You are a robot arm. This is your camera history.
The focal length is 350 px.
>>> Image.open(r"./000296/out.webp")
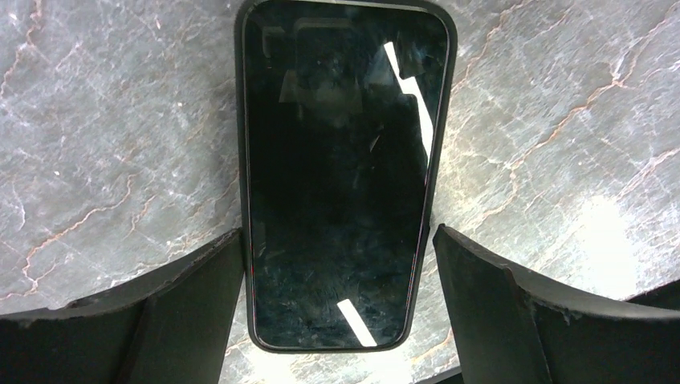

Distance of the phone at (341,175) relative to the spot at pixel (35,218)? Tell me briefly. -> It's about 5.1 inches.
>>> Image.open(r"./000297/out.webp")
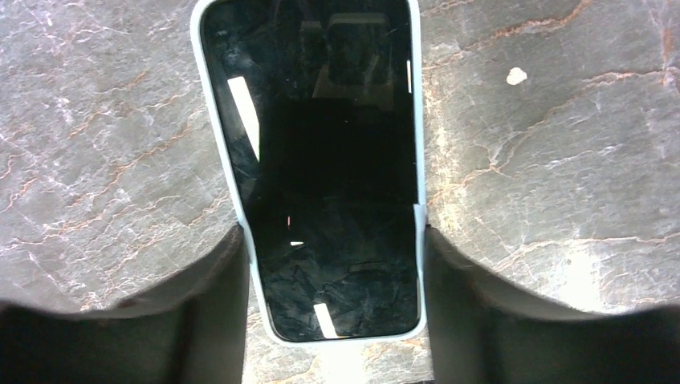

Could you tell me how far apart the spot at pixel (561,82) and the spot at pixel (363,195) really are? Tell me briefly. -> It's about 3.4 inches.
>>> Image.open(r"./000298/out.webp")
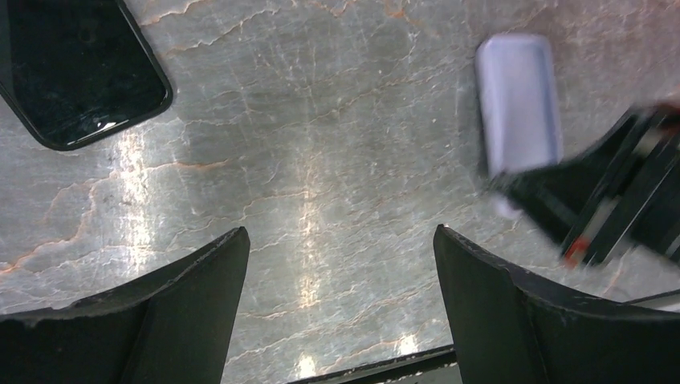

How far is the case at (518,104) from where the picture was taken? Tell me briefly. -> Roughly 12.6 inches.
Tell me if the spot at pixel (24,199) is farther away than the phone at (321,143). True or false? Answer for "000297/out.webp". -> true
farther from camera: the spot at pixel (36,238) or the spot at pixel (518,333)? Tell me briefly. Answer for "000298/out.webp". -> Probably the spot at pixel (36,238).
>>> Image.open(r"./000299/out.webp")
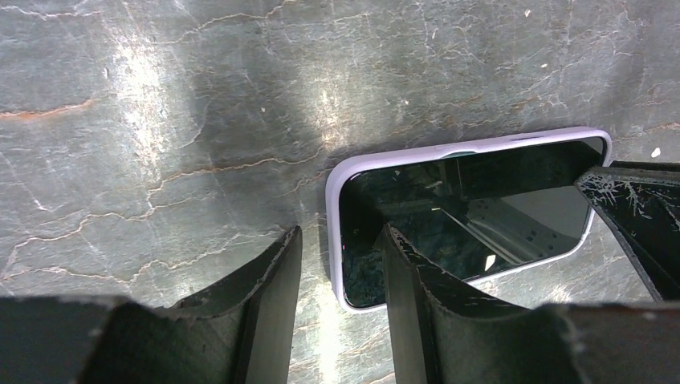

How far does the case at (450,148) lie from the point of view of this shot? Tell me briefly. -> 5.9 inches, roughly.
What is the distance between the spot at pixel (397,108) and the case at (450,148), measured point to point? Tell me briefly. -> I'd say 1.2 inches.
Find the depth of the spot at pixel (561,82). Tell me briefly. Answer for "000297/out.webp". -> 5.1 inches, roughly.
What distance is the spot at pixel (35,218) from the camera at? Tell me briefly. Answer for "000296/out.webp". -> Roughly 5.7 inches.
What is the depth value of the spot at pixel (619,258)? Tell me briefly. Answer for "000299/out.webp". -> It's roughly 9.3 inches from the lens.
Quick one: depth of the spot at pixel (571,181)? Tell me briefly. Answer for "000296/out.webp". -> About 6.0 inches from the camera.
